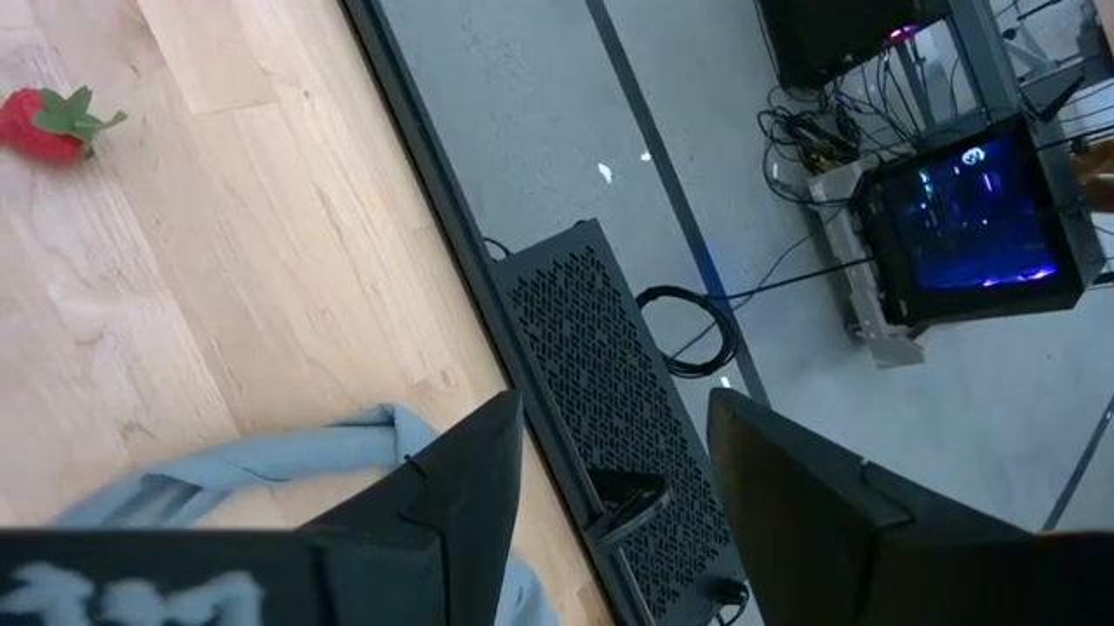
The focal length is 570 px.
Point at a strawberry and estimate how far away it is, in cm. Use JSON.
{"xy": [47, 124], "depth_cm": 26.4}
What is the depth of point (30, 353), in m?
0.270
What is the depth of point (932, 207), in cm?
184.7
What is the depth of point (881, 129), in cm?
216.8
